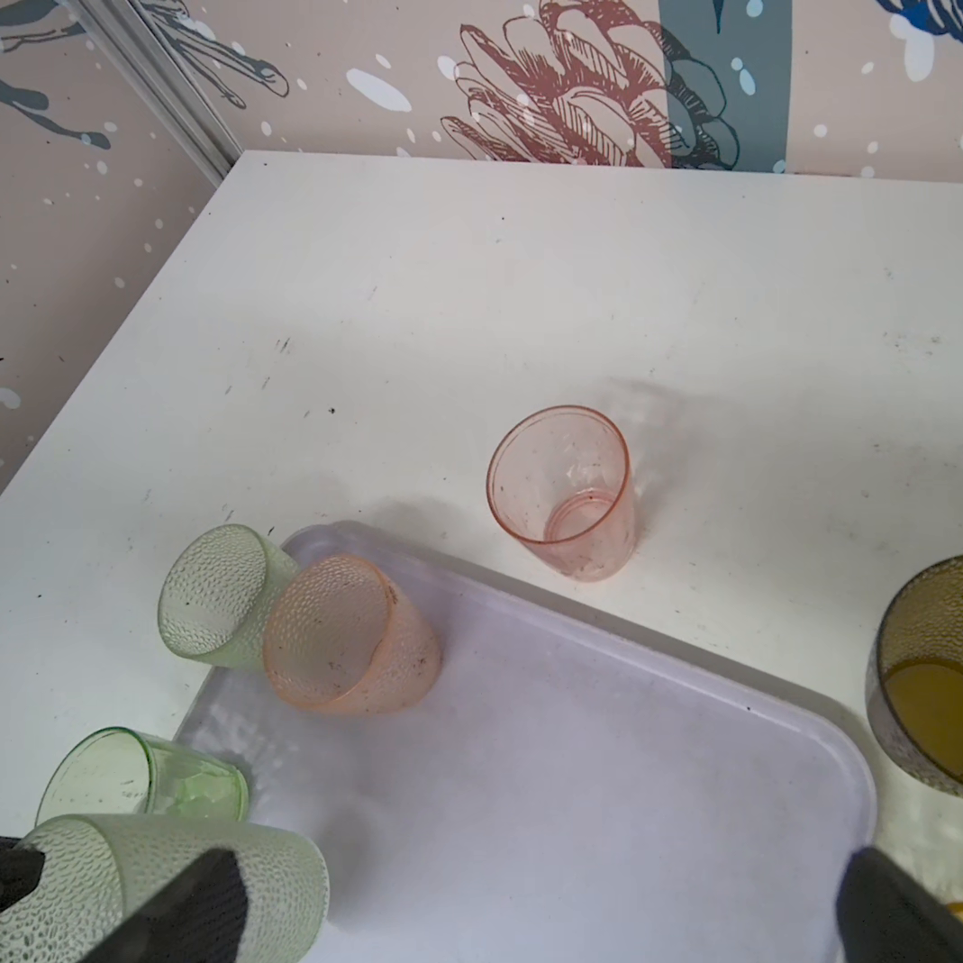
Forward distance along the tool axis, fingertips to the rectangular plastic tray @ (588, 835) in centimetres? 14.4 cm
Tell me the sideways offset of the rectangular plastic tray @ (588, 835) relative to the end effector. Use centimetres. 2.5 cm right
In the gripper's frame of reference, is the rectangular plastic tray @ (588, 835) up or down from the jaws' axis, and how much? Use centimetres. 17.5 cm down
